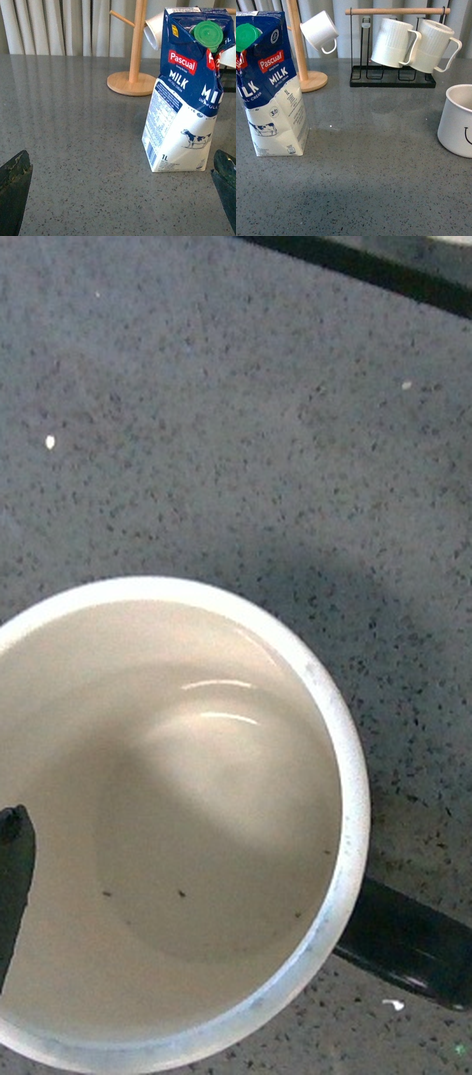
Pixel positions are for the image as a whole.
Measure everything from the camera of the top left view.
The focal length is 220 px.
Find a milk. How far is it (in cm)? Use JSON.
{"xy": [188, 91], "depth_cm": 24.1}
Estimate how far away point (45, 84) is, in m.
0.541
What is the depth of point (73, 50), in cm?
73.9
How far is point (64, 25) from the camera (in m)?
0.699
